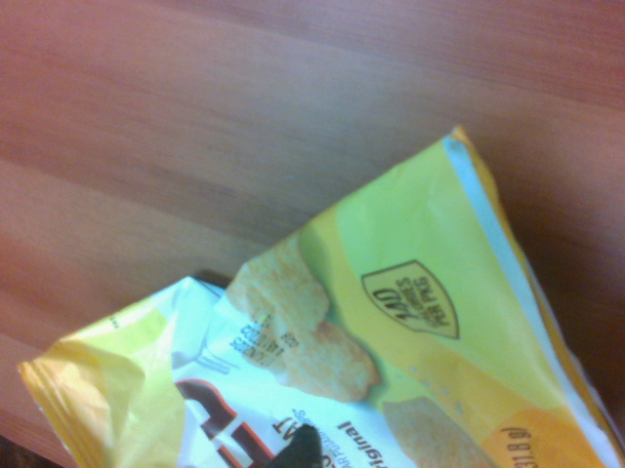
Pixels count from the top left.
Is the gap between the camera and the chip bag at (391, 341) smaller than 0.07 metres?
No.
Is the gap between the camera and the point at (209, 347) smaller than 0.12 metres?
No.
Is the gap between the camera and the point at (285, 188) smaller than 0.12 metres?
No.
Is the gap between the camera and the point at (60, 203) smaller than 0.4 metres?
Yes.
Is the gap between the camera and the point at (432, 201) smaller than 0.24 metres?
Yes.
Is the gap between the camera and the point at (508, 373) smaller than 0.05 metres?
No.
